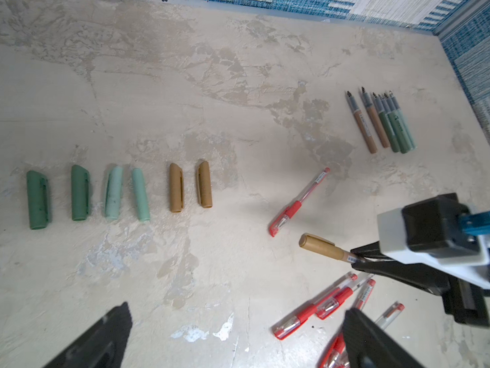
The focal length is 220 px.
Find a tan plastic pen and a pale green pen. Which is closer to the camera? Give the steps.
Tan plastic pen: pixel (356, 110), depth ≈ 42.6 cm
Pale green pen: pixel (391, 95), depth ≈ 47.3 cm
Depths: 42.6 < 47.3
Closer: tan plastic pen
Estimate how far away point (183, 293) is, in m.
0.260
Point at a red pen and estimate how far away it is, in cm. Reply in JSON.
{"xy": [285, 217], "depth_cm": 31.8}
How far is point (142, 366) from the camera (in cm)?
23.1
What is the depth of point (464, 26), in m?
0.607
